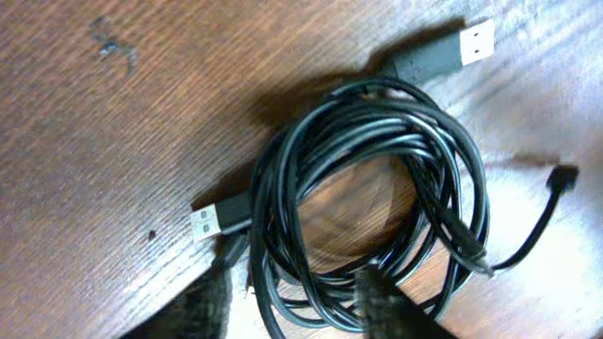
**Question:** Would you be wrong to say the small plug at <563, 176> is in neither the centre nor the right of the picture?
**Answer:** Yes.

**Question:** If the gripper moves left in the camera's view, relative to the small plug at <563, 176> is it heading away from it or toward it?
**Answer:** Away from it.

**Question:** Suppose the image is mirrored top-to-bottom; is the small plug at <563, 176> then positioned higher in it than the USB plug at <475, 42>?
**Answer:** Yes.

